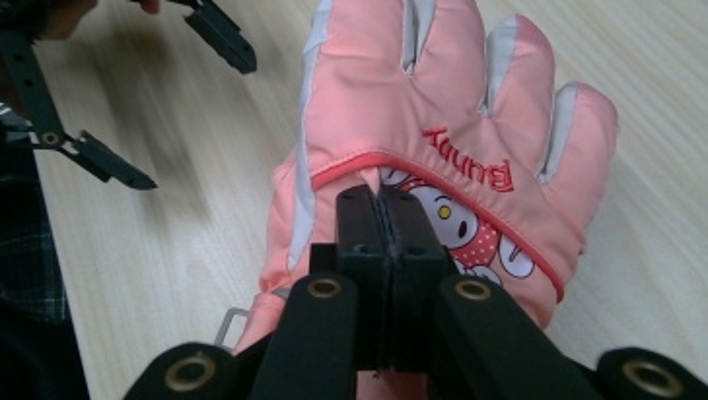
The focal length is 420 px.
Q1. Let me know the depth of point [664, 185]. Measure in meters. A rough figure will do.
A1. 0.20 m

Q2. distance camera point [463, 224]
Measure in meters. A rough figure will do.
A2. 0.12 m

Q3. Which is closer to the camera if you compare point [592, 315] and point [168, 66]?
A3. point [592, 315]

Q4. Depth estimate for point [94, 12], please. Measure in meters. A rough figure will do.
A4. 0.28 m

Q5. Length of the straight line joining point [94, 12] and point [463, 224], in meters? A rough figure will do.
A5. 0.30 m

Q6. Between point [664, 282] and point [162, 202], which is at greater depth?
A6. point [162, 202]

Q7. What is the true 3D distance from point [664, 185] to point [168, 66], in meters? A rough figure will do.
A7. 0.27 m

